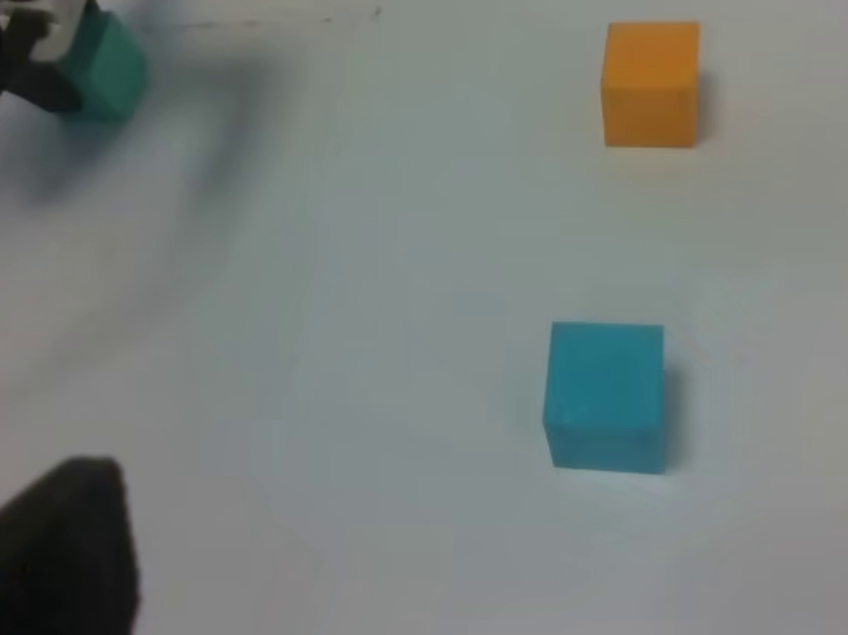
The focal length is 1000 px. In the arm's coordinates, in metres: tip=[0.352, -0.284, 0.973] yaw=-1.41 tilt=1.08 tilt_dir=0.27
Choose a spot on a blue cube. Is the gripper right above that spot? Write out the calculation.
Blue cube: at (603, 395)
Spot straight below the gripper: below the image
Gap right in the image ≈ 0.012 m
Gap up in the image ≈ 0.129 m
Image right, in the arm's axes = (cos(yaw), sin(yaw)) = (cos(-1.41), sin(-1.41)) = (0.160, -0.987)
Image up, in the arm's axes = (-sin(yaw), cos(yaw)) = (0.987, 0.160)
Move = gap right * image right + gap up * image up = 0.012 * (0.160, -0.987) + 0.129 * (0.987, 0.160) = (0.129, 0.009) m
New position = tip + move = (0.352, -0.284) + (0.129, 0.009) = (0.481, -0.275) m
Length of the move = sqrt(0.129^2 + 0.009^2) = 0.129 m
Lined up (within 0.02 m)? 0.129 >= 0.02, so no
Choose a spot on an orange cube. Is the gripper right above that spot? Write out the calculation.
Orange cube: at (651, 83)
Spot straight below the gripper: below the image
Gap right in the image ≈ 0.048 m
Gap up in the image ≈ 0.275 m
Image right, in the arm's axes = (cos(yaw), sin(yaw)) = (cos(-1.41), sin(-1.41)) = (0.160, -0.987)
Image up, in the arm's axes = (-sin(yaw), cos(yaw)) = (0.987, 0.160)
Move = gap right * image right + gap up * image up = 0.048 * (0.160, -0.987) + 0.275 * (0.987, 0.160) = (0.279, -0.003) m
New position = tip + move = (0.352, -0.284) + (0.279, -0.003) = (0.631, -0.287) m
Length of the move = sqrt(0.279^2 + (-0.003)^2) = 0.279 m
Lined up (within 0.02 m)? 0.279 >= 0.02, so no
